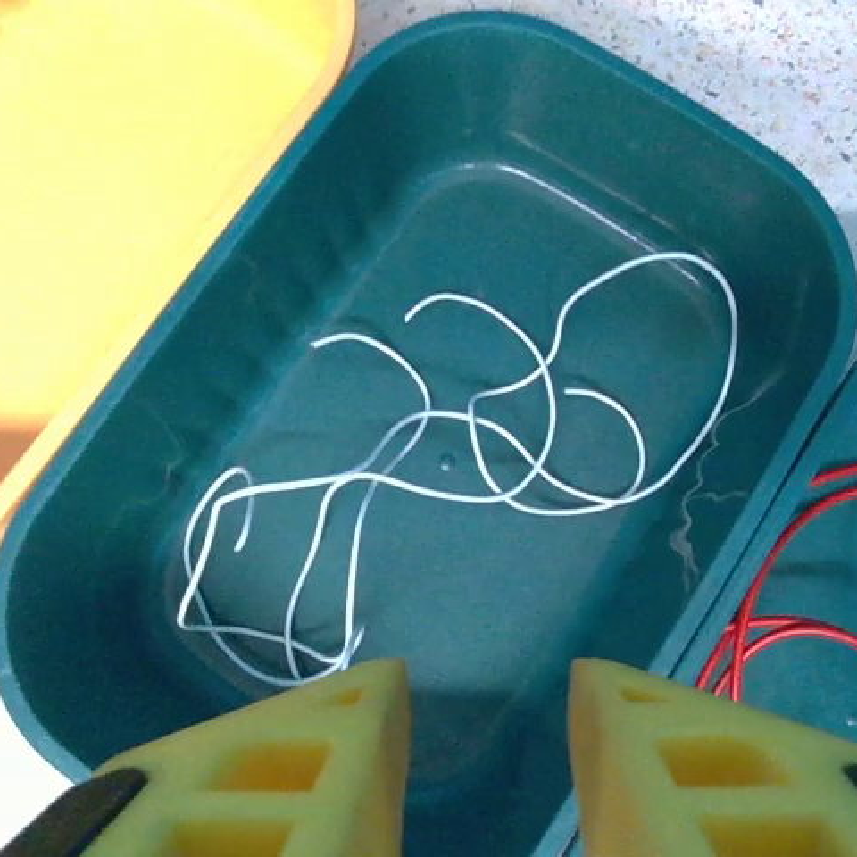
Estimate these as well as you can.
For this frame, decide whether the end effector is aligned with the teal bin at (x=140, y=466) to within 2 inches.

No.

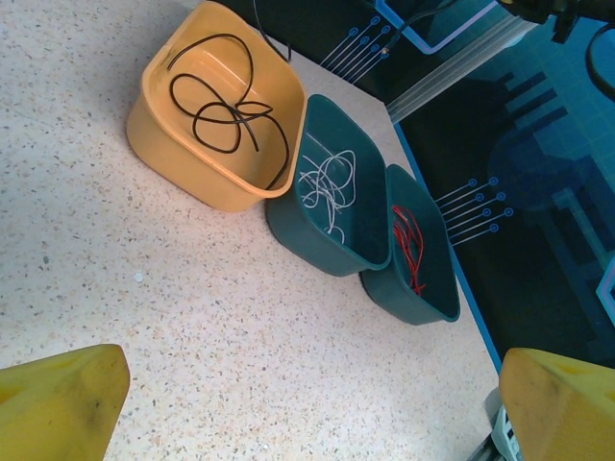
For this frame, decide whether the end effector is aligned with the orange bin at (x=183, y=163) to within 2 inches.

No.

